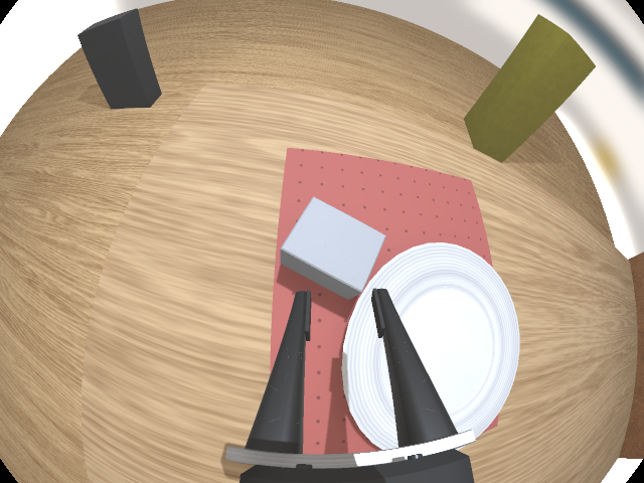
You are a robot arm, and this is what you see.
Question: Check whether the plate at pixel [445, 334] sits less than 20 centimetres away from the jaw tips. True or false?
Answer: True

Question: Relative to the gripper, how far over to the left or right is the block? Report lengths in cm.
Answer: 0.2 to the left

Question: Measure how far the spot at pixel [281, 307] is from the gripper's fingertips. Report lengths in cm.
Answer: 10.3

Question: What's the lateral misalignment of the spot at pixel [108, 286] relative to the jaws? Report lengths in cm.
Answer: 25.2 to the left

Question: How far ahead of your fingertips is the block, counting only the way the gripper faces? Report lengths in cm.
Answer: 6.7

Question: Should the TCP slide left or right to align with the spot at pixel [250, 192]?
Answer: left

